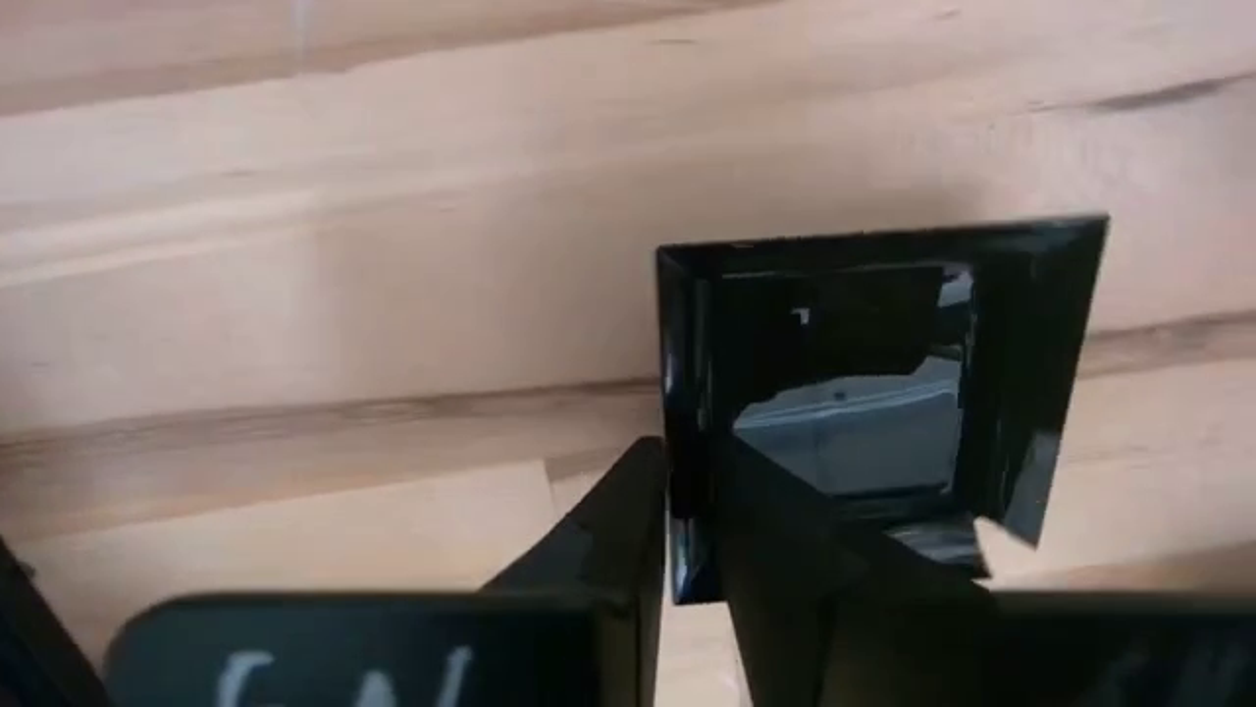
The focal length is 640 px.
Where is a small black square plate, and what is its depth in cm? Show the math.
Position in the image: (870, 350)
Opposite edges: (666, 424), (1067, 397)
Apparent span = sqrt((1067 - 666)^2 + (424 - 397)^2) = 402 px
True span: about 6.3 cm
Distance from the camera = focal length * true span / apparent span = 640 * 6.3 / 402 = 10.0 cm
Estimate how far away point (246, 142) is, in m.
0.091
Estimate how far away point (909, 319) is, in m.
0.093
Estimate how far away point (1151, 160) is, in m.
0.098
